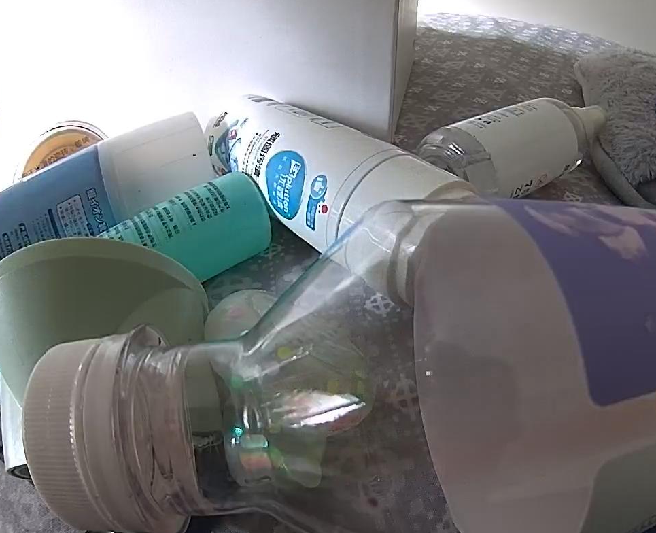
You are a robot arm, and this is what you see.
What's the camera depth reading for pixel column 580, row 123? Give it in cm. ~17.4cm
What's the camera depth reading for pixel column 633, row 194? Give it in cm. ~16.8cm
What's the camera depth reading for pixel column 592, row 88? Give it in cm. ~25.1cm
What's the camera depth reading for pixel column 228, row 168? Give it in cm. ~18.2cm
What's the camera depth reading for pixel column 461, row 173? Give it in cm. ~15.6cm
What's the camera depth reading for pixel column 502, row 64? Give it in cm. ~34.9cm
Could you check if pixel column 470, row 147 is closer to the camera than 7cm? no
